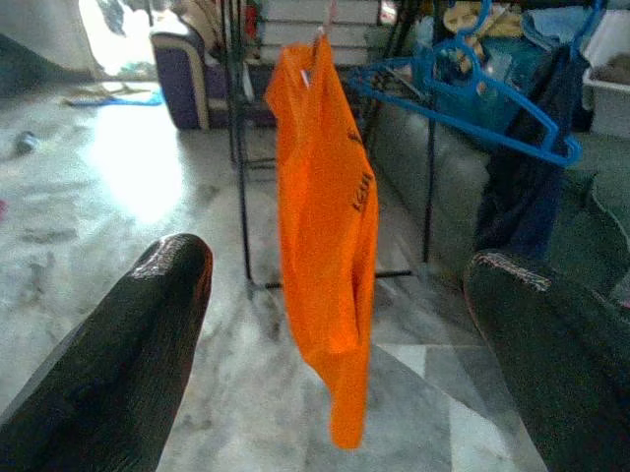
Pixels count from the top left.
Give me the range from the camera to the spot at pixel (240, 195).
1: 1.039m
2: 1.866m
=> 1: 1.039m
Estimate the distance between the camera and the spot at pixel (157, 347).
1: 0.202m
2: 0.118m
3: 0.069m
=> 3: 0.069m
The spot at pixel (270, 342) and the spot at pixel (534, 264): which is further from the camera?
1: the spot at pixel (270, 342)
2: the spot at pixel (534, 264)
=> 1: the spot at pixel (270, 342)
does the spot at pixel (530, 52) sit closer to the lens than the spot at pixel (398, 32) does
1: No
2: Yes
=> 2: Yes
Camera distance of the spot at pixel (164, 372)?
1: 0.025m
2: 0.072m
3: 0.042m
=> 2: 0.072m
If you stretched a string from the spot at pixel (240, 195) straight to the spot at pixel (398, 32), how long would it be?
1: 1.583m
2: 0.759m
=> 2: 0.759m
